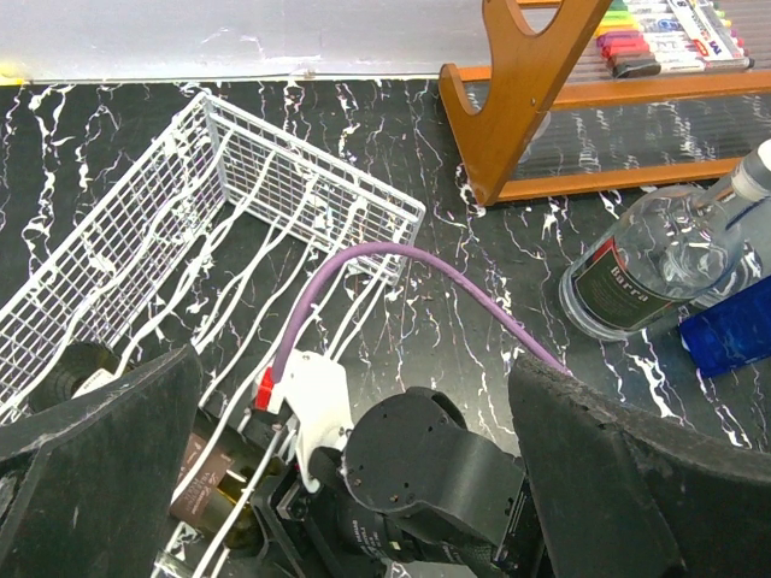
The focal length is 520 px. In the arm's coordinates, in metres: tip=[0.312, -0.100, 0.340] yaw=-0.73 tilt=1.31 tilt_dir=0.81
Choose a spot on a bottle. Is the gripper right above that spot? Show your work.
Bottle: pixel (664, 253)
Spot straight below the gripper: (311, 472)
Gap right in the image ≈ 0.263 m
Gap up in the image ≈ 0.151 m
Image right, in the arm's axes = (cos(yaw), sin(yaw)) = (cos(-0.73), sin(-0.73)) = (0.745, -0.667)
Image up, in the arm's axes = (-sin(yaw), cos(yaw)) = (0.667, 0.745)
Move = gap right * image right + gap up * image up = 0.263 * (0.745, -0.667) + 0.151 * (0.667, 0.745) = (0.297, -0.063) m
Goal = tip + move = (0.312, -0.100) + (0.297, -0.063) = (0.609, -0.163) m
Distance to move = sqrt(0.297^2 + (-0.063)^2) = 0.304 m
Lined up (within 0.02 m)? 0.304 >= 0.02, so no
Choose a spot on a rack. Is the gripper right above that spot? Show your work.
Rack: pixel (540, 59)
Spot straight below the gripper: (311, 472)
Gap right in the image ≈ 0.163 m
Gap up in the image ≈ 0.295 m
Image right, in the arm's axes = (cos(yaw), sin(yaw)) = (cos(-0.73), sin(-0.73)) = (0.745, -0.667)
Image up, in the arm's axes = (-sin(yaw), cos(yaw)) = (0.667, 0.745)
Move = gap right * image right + gap up * image up = 0.163 * (0.745, -0.667) + 0.295 * (0.667, 0.745) = (0.318, 0.111) m
Goal = tip + move = (0.312, -0.100) + (0.318, 0.111) = (0.630, 0.011) m
Distance to move = sqrt(0.318^2 + 0.111^2) = 0.337 m
Lined up (within 0.02 m)? 0.337 >= 0.02, so no
